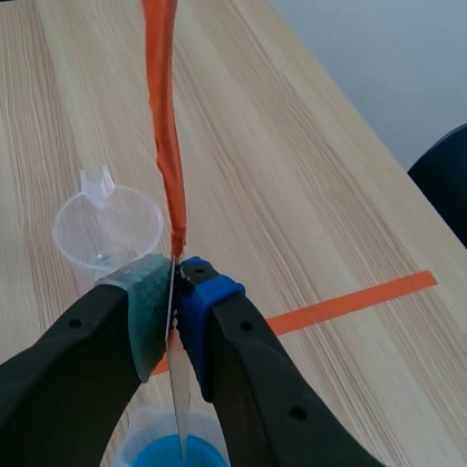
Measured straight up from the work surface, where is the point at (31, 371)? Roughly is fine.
About 0.33m.

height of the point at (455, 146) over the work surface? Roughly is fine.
About 0.02m.

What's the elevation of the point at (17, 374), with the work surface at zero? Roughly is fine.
About 0.33m.

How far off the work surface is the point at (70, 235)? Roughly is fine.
About 0.07m.

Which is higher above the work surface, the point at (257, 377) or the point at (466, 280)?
The point at (257, 377).

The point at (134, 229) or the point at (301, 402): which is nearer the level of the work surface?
The point at (134, 229).

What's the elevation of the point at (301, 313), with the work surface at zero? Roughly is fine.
About 0.00m.

